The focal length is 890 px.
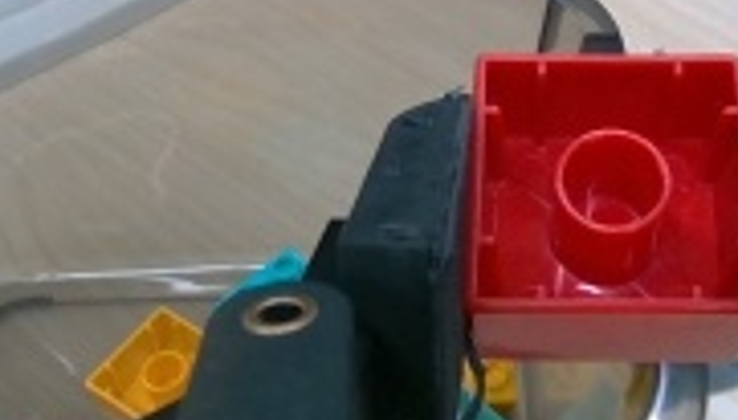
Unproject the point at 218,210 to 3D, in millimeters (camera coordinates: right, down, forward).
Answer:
(-51, -1, 326)

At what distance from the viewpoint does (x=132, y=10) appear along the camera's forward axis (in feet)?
0.875

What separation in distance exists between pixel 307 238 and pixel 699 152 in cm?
24.7

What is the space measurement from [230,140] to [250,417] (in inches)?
9.78

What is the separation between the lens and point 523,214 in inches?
3.80

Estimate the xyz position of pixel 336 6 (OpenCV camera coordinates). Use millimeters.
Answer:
(-9, -60, 261)

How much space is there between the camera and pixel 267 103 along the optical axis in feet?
0.952

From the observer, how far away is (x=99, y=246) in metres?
0.341

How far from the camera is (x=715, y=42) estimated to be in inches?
16.53

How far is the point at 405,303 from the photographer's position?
0.072 metres

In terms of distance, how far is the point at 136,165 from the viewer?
313mm

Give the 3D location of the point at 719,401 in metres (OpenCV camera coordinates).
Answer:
(0.123, 0.068, 0.303)

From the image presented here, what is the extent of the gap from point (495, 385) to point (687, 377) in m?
0.130

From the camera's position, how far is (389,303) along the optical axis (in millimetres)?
73

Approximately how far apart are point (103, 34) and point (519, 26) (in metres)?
0.122

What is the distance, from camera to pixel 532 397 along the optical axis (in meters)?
0.289

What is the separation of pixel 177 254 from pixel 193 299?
0.061ft
